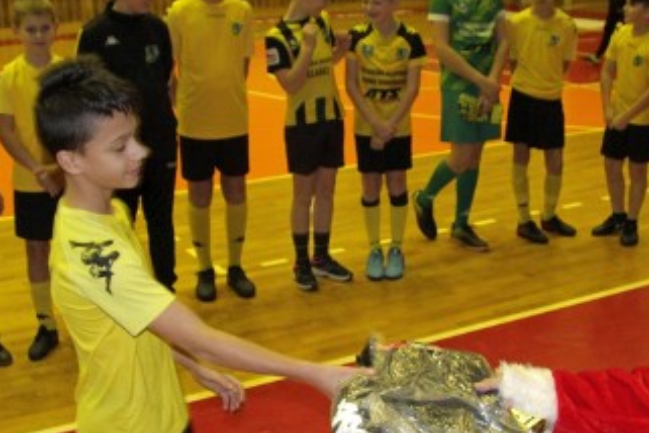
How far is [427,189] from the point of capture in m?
6.93

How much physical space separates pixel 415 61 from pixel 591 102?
635 centimetres

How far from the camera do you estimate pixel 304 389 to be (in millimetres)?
4677

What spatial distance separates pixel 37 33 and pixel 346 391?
3.49 m

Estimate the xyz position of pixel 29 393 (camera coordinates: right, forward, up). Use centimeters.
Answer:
(-147, 471, -88)

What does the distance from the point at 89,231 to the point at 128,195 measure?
9.39 ft

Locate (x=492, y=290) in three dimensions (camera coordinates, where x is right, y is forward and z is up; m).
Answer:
(1.05, 5.92, -0.46)

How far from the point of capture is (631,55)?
657 cm

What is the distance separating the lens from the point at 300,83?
19.1 feet

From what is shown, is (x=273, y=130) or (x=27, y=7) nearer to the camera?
(x=27, y=7)

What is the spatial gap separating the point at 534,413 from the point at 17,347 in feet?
12.6

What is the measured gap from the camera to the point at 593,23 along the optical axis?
19594 millimetres

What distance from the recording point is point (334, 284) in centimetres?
613

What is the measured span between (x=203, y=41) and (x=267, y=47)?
15.4 inches

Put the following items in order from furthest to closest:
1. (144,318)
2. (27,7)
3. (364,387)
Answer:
(27,7) → (144,318) → (364,387)

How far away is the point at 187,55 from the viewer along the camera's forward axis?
580 centimetres

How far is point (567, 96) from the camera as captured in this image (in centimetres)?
1236

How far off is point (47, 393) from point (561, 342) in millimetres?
2700

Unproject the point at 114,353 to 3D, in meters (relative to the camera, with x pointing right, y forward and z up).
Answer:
(-0.56, 2.52, -0.36)

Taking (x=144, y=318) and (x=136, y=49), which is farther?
(x=136, y=49)

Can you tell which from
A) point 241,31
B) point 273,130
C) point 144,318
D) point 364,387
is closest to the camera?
point 364,387

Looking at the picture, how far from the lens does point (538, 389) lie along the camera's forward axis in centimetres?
213

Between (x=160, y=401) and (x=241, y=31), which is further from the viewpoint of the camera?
(x=241, y=31)
